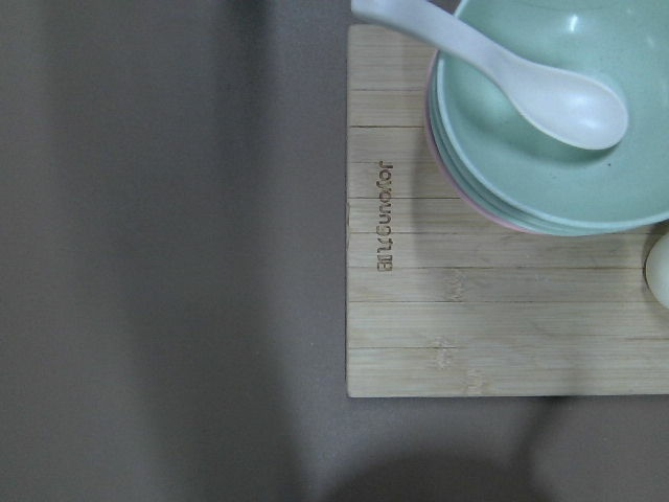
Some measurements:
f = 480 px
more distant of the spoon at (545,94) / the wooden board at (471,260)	the wooden board
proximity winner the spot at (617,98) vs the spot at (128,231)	the spot at (617,98)
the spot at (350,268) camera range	32.0 centimeters
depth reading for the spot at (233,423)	33.3 centimeters
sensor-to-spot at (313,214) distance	32.3 centimeters
